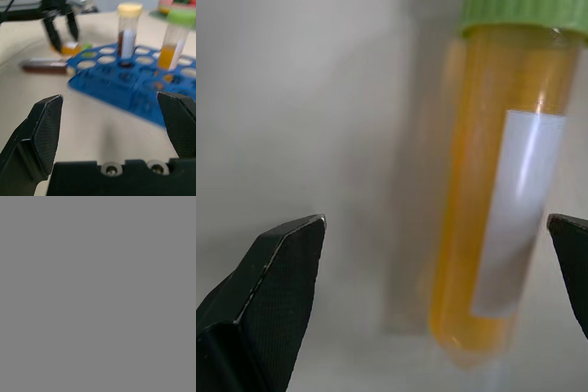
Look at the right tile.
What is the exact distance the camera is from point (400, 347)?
121 mm

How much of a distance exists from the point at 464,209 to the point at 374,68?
0.050m

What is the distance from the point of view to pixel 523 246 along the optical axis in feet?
0.294

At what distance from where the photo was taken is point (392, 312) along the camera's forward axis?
0.118 meters

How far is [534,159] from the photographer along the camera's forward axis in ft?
0.269

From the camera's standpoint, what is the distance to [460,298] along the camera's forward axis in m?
0.096

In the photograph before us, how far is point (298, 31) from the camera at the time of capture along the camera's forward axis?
0.096 m

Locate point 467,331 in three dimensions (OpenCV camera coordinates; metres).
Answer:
(0.023, 0.041, 0.098)

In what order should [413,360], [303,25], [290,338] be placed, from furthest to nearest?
[413,360], [303,25], [290,338]

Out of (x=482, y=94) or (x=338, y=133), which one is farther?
(x=338, y=133)

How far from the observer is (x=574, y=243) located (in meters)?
0.081

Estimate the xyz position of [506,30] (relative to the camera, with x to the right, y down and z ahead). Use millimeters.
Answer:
(27, -39, 74)

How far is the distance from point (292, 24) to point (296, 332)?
0.278 feet

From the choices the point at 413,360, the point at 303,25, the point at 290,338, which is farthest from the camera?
the point at 413,360

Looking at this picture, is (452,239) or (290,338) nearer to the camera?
(290,338)

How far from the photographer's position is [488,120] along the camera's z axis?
0.270 feet

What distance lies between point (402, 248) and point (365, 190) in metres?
0.024

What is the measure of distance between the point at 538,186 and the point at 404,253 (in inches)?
1.97

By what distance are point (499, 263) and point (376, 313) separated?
0.168 feet

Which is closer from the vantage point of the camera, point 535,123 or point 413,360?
point 535,123

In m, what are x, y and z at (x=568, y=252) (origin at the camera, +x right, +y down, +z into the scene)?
(0.047, 0.015, 0.083)

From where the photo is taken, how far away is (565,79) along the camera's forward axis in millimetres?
80
